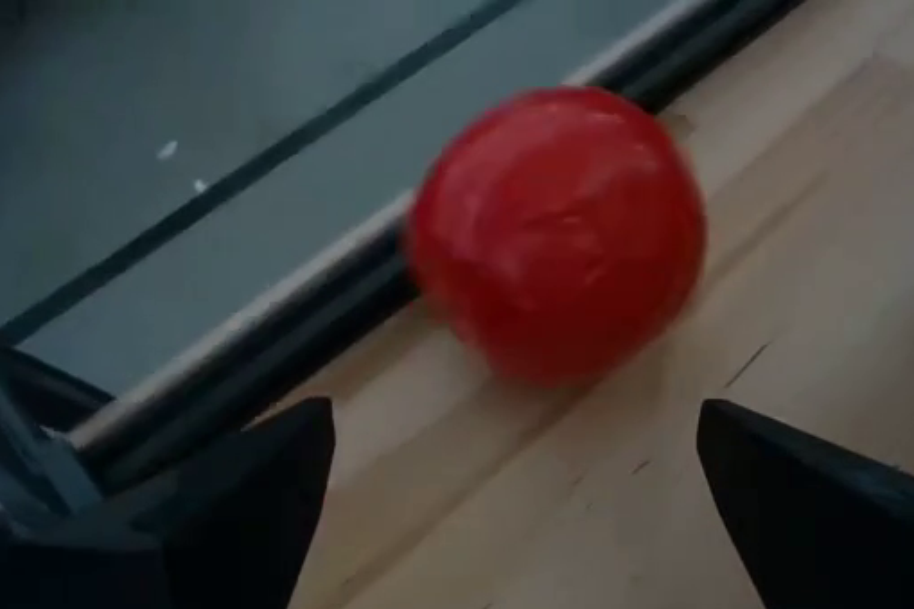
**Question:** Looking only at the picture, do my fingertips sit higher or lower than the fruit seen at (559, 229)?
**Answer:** The fingertips are lower in the picture.

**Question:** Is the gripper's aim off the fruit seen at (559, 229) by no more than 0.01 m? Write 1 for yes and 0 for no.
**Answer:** 0

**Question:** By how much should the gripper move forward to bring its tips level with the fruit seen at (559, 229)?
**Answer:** The forward offset of the fruit seen at (559, 229) from the gripper's fingertips along the gripper's pointing direction is 2.9 cm.

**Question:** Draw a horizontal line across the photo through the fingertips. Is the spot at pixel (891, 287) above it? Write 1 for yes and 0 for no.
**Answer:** 1.

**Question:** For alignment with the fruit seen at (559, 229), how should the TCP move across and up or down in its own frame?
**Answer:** Aligning the claw with the fruit seen at (559, 229) in gripper coordinates takes 0.8 cm to the right and 3.3 cm up.

